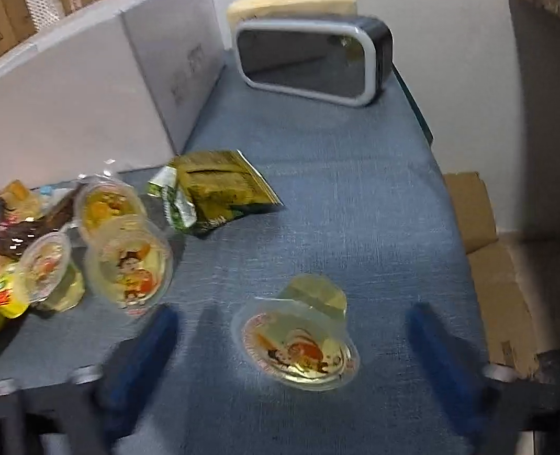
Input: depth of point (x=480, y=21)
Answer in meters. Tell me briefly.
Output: The camera is 0.371 metres from point (x=480, y=21).
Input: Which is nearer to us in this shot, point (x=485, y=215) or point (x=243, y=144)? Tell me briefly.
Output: Point (x=243, y=144) is closer.
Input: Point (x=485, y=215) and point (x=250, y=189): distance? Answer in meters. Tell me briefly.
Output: They're about 0.604 metres apart.
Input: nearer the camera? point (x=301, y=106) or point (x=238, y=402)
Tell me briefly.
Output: Point (x=238, y=402) is closer.
